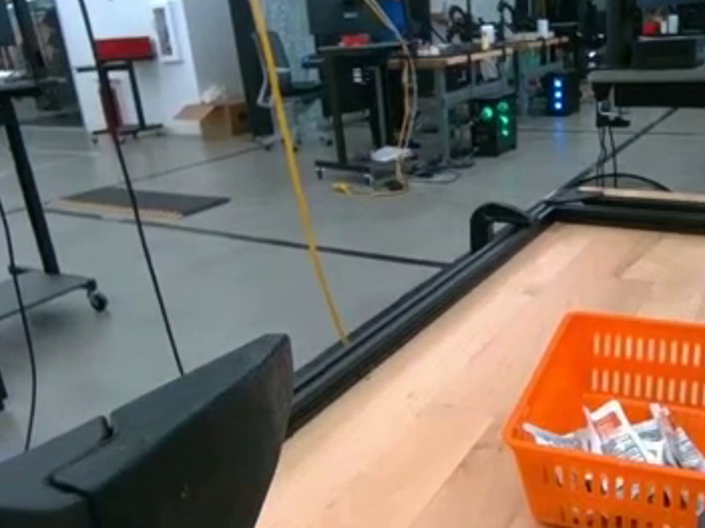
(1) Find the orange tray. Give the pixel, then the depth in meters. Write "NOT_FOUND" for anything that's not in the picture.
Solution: x=637, y=436, 0.34 m
